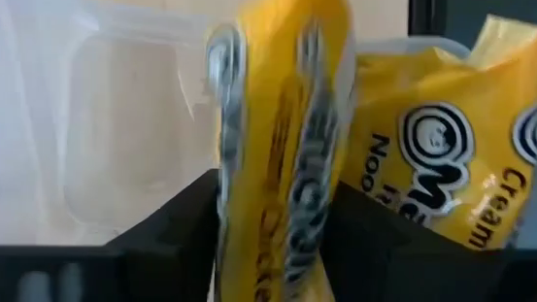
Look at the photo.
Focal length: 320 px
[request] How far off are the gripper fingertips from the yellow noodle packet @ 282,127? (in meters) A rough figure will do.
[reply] Around 0.05 meters
